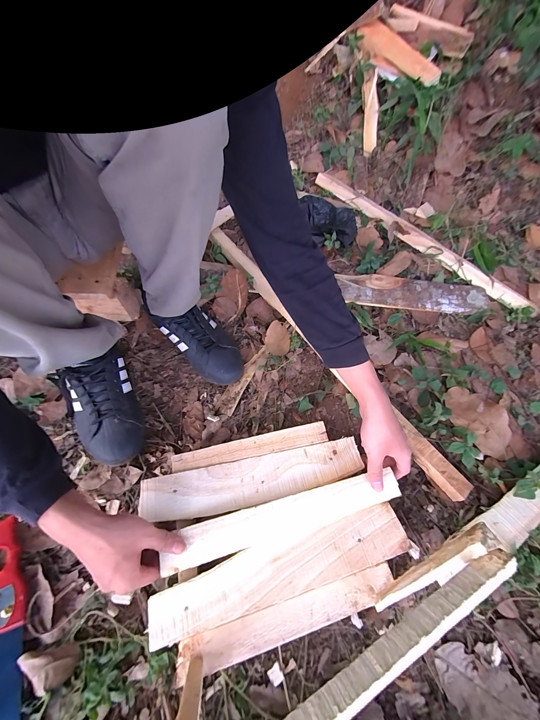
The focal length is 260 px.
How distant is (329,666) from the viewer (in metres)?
0.334

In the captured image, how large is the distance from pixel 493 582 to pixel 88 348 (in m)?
0.439

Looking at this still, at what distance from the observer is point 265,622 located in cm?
32.5

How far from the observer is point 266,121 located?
0.257 meters

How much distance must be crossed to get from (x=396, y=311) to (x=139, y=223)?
572mm

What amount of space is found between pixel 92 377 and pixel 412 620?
19.10 inches

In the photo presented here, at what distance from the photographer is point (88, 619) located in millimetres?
342

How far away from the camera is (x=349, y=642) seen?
1.146 feet

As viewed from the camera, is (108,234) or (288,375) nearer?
(108,234)

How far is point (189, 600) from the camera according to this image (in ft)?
1.087

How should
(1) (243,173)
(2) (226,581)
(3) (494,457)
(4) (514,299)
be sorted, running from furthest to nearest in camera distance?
(4) (514,299)
(3) (494,457)
(2) (226,581)
(1) (243,173)

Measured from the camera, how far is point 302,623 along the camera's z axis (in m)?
0.330

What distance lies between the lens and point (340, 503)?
0.391m

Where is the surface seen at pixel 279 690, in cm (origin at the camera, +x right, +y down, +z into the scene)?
(1.1, 39.6, 31.7)

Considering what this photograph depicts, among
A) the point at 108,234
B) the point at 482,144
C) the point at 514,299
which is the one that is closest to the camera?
the point at 108,234

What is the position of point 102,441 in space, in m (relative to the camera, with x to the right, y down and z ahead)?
(-0.269, 0.131, 0.426)

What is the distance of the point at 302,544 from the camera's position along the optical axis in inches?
14.38

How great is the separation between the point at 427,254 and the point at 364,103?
1.794ft

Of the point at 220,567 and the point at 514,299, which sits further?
the point at 514,299

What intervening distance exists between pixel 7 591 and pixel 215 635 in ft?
0.897

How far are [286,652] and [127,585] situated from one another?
21.8 cm

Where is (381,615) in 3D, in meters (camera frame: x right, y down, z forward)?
(0.150, 0.344, 0.356)
